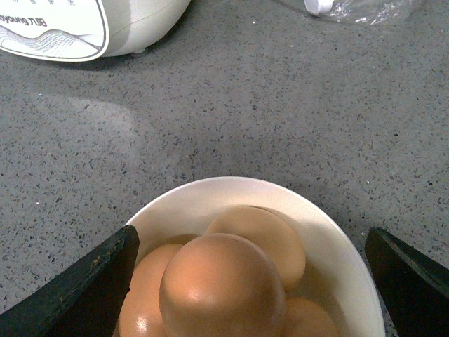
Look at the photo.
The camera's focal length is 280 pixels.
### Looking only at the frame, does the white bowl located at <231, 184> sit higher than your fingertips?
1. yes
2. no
1.

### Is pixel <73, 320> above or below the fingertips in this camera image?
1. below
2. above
1.

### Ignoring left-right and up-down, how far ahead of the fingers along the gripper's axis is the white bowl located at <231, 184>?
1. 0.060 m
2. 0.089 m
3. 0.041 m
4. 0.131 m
3.

